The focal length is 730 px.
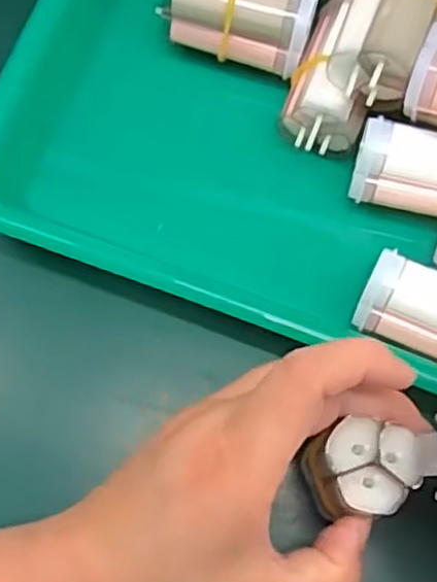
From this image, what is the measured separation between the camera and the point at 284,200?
1.161 feet

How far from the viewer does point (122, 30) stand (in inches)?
13.81

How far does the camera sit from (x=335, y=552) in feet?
0.780

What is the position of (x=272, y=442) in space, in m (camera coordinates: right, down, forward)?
(0.017, 0.046, 0.218)

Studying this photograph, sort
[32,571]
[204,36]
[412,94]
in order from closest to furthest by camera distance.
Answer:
[32,571] → [412,94] → [204,36]

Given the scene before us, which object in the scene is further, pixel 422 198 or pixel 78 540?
pixel 422 198

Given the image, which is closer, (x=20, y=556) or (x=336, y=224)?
(x=20, y=556)

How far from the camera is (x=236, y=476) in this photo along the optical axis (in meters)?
0.215

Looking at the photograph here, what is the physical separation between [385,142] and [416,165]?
16mm

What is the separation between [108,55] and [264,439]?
20.8 cm

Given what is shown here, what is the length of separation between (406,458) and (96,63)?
222 millimetres

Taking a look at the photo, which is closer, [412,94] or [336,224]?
[412,94]

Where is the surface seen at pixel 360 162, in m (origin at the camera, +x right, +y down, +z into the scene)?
(0.060, -0.053, 0.320)

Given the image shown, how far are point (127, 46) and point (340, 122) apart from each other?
10.3 centimetres

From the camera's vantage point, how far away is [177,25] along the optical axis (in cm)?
34.7

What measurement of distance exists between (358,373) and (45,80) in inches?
7.84

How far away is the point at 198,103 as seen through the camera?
35.6 centimetres

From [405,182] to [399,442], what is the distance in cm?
12.3

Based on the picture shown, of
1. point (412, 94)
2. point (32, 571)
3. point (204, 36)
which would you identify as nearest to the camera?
point (32, 571)

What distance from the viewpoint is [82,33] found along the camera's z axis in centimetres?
34.5

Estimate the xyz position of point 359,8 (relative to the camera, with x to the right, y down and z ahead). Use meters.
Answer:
(0.056, -0.111, 0.312)

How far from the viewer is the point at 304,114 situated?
330 millimetres

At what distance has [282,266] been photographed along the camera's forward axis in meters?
0.352
